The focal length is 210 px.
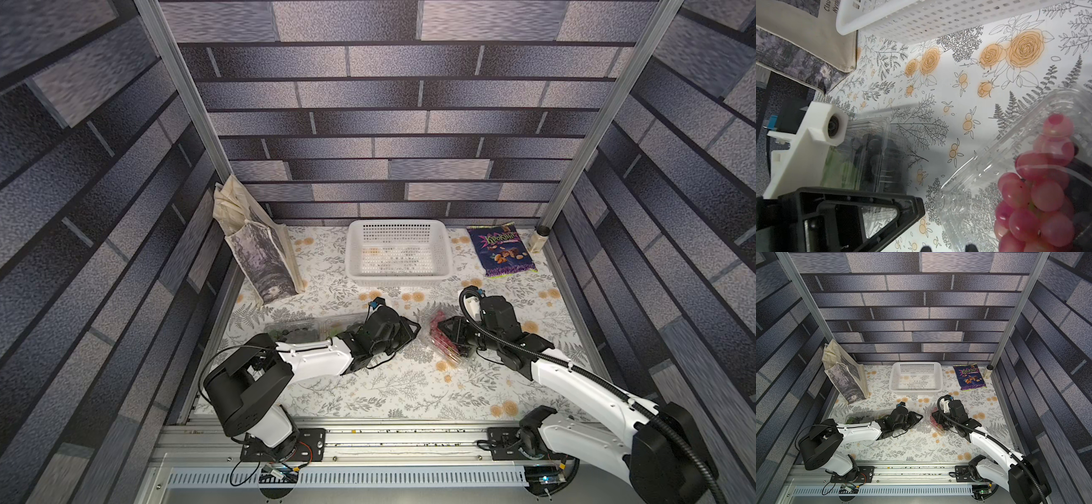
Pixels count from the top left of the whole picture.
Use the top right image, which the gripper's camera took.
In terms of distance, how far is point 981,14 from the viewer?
0.23 m

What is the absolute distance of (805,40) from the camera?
18.31 inches

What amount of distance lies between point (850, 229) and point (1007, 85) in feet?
0.64

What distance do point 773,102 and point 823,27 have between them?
29.2 centimetres

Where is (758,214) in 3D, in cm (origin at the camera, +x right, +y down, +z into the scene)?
(-9.7, 4.9, 13.2)

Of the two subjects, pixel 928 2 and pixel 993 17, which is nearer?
pixel 928 2

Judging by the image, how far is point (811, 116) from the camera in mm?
187

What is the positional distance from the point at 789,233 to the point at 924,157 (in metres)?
0.17

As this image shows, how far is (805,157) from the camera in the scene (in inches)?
7.21

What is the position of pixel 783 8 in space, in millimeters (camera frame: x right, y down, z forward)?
(-279, -220, 468)

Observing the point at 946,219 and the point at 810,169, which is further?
the point at 946,219

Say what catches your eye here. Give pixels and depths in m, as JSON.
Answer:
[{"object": "tote bag", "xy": [772, 12], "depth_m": 0.449}]

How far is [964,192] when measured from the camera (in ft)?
0.75

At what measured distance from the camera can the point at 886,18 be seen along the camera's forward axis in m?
0.26

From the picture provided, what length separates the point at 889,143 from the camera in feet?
1.15

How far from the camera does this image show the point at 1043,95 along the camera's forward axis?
0.19 m

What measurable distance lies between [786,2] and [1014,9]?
473mm

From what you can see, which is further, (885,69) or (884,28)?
(885,69)
